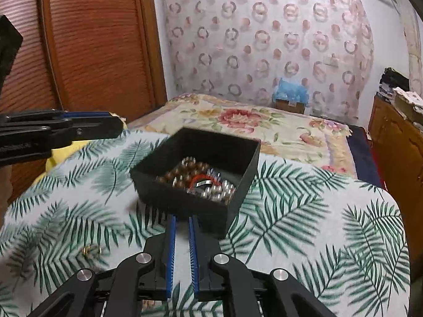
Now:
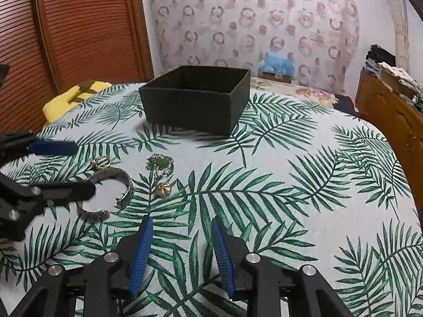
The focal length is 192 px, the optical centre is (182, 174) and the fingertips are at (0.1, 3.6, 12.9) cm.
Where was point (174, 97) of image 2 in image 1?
[167, 193]
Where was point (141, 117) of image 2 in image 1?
[136, 193]
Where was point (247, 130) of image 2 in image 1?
[247, 227]
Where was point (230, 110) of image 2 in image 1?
[227, 217]
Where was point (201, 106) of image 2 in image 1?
[196, 208]
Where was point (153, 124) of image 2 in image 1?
[147, 206]
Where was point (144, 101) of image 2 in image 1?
[137, 185]
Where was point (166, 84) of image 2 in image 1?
[164, 155]
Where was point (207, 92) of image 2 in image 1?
[203, 198]
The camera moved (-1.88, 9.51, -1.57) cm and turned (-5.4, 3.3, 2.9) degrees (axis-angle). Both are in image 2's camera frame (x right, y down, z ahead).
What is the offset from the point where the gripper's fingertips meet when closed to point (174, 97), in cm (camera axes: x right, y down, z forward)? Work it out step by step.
In image 1: (167, 193)
Lens distortion: small
With the camera's turn undone = (167, 193) rotated by (5.4, -3.3, -2.9) degrees = (156, 176)
Parallax in y = 176 - 97 = 79 px
Pixels from centre = 176 - 174 = 2 px
Depth = (focal length * move down - pixels from centre * move ahead) / parallax = (192 * 9.51 - 2 * (-1.57)) / 79 = (1825.92 - (-3.14)) / 79 = 1829.06 / 79 = 23.2 cm
Right of the camera: about -0.9 cm
Down from the camera: about -10.0 cm
From the fingertips = (right, down, depth) - fingertips = (-0.9, -10.0, 23.2) - (0.1, 3.6, 12.9) = (-1.0, -13.6, 10.3) cm
Is that point where the fingertips would close? no
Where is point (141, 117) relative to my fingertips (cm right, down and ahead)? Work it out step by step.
In image 1: (136, 193)
Lens distortion: small
With the camera's turn undone = (136, 193) rotated by (5.4, -3.3, -2.9) degrees = (125, 178)
Parallax in y = 178 - 117 = 61 px
Pixels from centre = 178 - 174 = 4 px
Depth = (focal length * move down - pixels from centre * move ahead) / parallax = (192 * 9.51 - 4 * (-1.57)) / 61 = (1825.92 - (-6.28)) / 61 = 1832.2 / 61 = 30.0 cm
Right of the camera: about -6.6 cm
Down from the camera: about -9.3 cm
From the fingertips = (right, down, depth) - fingertips = (-6.6, -9.3, 30.0) - (0.1, 3.6, 12.9) = (-6.7, -12.9, 17.1) cm
Is that point where the fingertips would close? no
